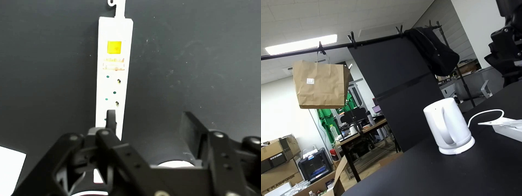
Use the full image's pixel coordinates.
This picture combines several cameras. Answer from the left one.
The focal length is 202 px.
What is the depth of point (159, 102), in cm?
39.1
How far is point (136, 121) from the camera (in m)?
0.41
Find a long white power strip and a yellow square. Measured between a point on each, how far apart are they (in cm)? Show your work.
Long white power strip: pixel (116, 30), depth ≈ 31.7 cm
Yellow square: pixel (114, 47), depth ≈ 32.2 cm
Difference across the image ≈ 2.5 cm
Depth difference = 32.2 - 31.7 = 0.5 cm
Total distance = sqrt(difference across the image^2 + depth difference^2) = sqrt(2.5^2 + 0.5^2) = 2.5 cm
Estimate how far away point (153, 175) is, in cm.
7.9
